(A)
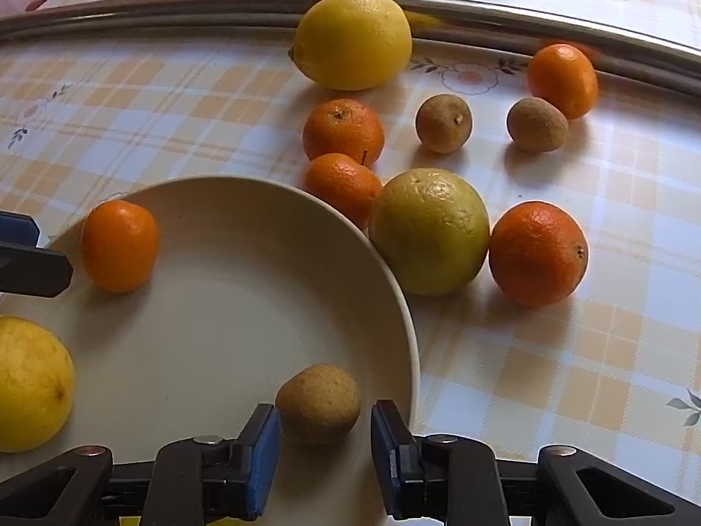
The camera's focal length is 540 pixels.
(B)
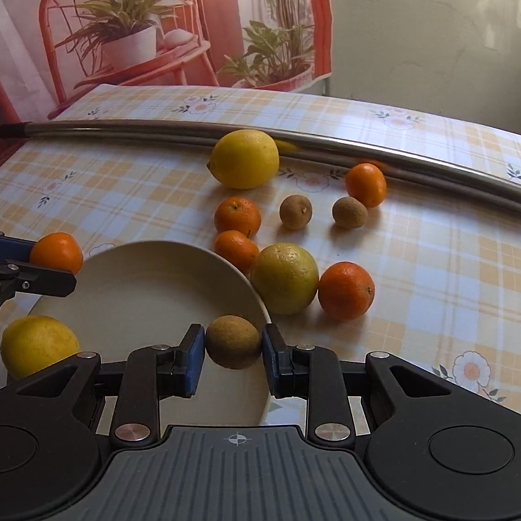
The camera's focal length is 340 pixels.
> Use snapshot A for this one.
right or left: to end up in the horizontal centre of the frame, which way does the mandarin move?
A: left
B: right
B
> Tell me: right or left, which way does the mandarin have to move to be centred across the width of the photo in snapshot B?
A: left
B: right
A
